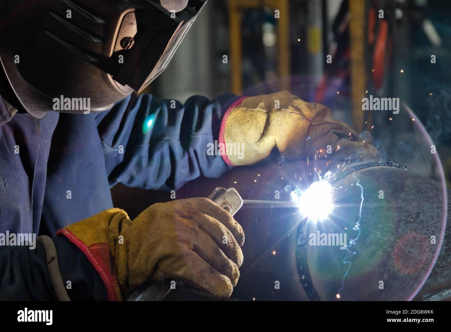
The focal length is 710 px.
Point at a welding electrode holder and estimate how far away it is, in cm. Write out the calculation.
Location: (227, 199)
Opposite edges: (212, 192), (240, 206)
Apparent size = sqrt((240 - 212)^2 + (206 - 192)^2) = 31 px
Physical size: about 4.7 cm
Depth = focal length * physical size / apparent size = 710 * 4.7 / 31 = 107.6 cm
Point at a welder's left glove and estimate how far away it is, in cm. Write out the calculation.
Location: (287, 130)
Opposite edges: (222, 123), (376, 149)
Apparent size = sqrt((376 - 222)^2 + (149 - 123)^2) = 156 px
Physical size: about 27.8 cm
Depth = focal length * physical size / apparent size = 710 * 27.8 / 156 = 126.5 cm
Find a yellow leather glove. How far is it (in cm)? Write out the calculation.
Location: (163, 245)
Opposite edges: (59, 233), (240, 249)
Apparent size = sqrt((240 - 59)^2 + (249 - 233)^2) = 182 px
Physical size: about 25.5 cm
Depth = focal length * physical size / apparent size = 710 * 25.5 / 182 = 99.5 cm
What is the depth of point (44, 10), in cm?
101.3
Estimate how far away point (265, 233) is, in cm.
112.5
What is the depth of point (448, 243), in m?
0.973
